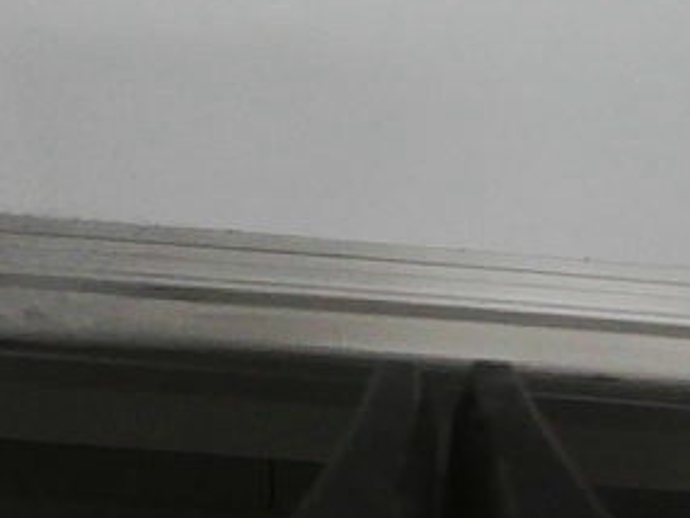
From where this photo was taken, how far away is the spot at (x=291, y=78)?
about 21.3 centimeters

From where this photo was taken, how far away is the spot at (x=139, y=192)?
about 21.7 centimeters

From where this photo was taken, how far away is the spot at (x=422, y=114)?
about 21.2 centimeters

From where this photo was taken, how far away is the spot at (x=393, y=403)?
about 10.4 centimeters

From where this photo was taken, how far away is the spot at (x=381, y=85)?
about 21.2 centimeters

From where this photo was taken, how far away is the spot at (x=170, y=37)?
about 21.3 centimeters

